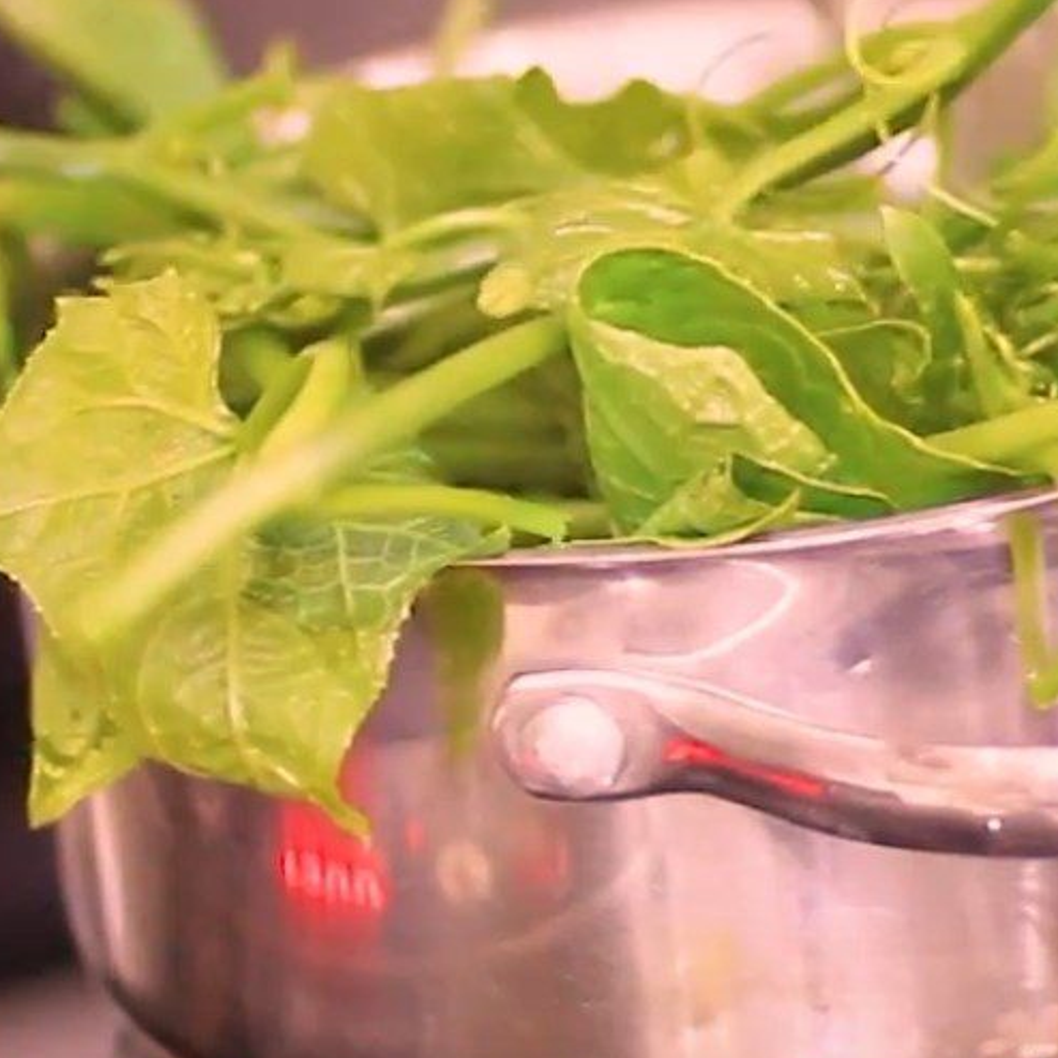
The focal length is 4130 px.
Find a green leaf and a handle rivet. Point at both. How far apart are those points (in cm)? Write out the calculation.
Green leaf: pixel (733, 386), depth ≈ 49.3 cm
Handle rivet: pixel (570, 746), depth ≈ 47.5 cm
Difference across the image ≈ 4.6 cm
Depth difference = 49.3 − 47.5 = 1.8 cm
Straight-line distance = √(difference across the image² + depth difference²) = √(4.6² + 1.8²) = 4.9 cm
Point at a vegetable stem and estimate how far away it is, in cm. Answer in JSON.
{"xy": [50, 155], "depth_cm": 63.0}
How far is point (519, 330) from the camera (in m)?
0.516
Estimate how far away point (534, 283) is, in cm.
51.4
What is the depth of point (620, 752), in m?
0.474
